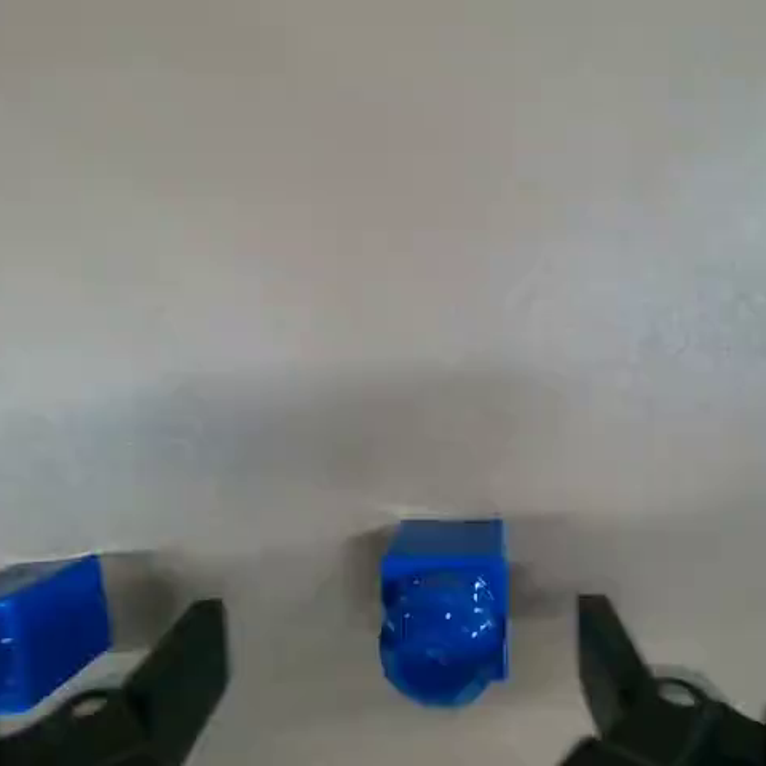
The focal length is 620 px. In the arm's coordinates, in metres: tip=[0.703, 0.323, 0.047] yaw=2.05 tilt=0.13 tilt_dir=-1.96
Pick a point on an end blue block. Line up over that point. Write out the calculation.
End blue block: pixel (442, 624)
Where the gripper would land: (407, 602)
Gap right in the picture ≈ 0.010 m
Gap up in the picture ≈ 0.000 m
Picture right, in the arm's axes = (cos(yaw), sin(yaw)) = (cos(2.05), sin(2.05)) = (-0.461, 0.887)
Picture up, in the arm's axes = (-sin(yaw), cos(yaw)) = (-0.887, -0.461)
Move = gap right × picture right + gap up × picture up = 0.010 × (-0.461, 0.887) + 0.000 × (-0.887, -0.461) = (-0.005, 0.009) m
New position = tip + move = (0.703, 0.323) + (-0.005, 0.009) = (0.698, 0.332) m
Distance to move = √((-0.005)² + 0.009²) = 0.010 m
Lined up already (within 0.02 m)? 0.010 < 0.02, so yes
